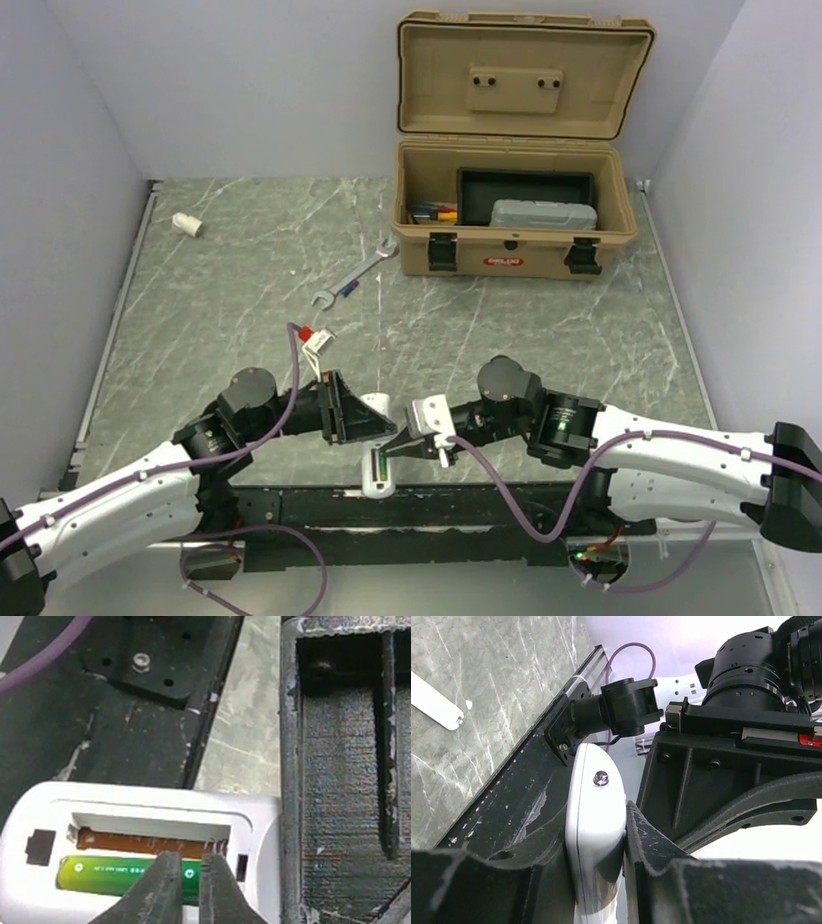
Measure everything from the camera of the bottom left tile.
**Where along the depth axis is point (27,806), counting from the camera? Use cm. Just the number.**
17.6

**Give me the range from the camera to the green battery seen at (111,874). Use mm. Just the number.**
161

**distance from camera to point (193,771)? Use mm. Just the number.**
377

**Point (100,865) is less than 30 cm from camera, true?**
yes

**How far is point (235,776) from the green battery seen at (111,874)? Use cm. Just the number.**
22.6

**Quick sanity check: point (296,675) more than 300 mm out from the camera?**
no

